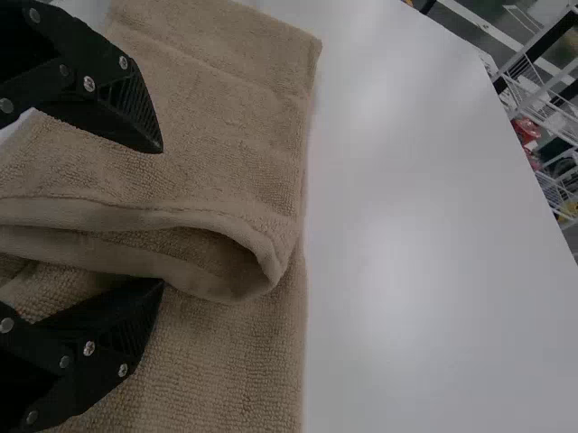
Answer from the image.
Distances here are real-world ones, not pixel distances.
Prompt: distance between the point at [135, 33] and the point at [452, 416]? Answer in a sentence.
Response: The point at [135, 33] and the point at [452, 416] sit about 14.4 inches from each other.

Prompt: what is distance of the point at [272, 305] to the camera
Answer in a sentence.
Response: Relative to the camera, the point at [272, 305] sits at a depth of 8.5 inches.

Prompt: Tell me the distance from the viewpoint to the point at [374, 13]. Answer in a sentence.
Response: Looking through the camera, the point at [374, 13] is about 23.9 inches away.

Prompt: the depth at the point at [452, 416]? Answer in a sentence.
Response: The camera is separated from the point at [452, 416] by 9.0 inches.

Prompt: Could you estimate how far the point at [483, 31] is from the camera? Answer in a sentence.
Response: From the lens, the point at [483, 31] is about 181.7 inches away.

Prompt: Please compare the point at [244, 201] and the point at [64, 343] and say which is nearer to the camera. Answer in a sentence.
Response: For the point at [244, 201] versus the point at [64, 343], closer to the camera is the point at [64, 343].

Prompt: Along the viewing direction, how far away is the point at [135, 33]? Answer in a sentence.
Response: From the viewpoint of this photo, the point at [135, 33] is 11.2 inches away.

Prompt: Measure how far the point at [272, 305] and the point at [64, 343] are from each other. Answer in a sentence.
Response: distance from the point at [272, 305] to the point at [64, 343] is roughly 4.9 inches

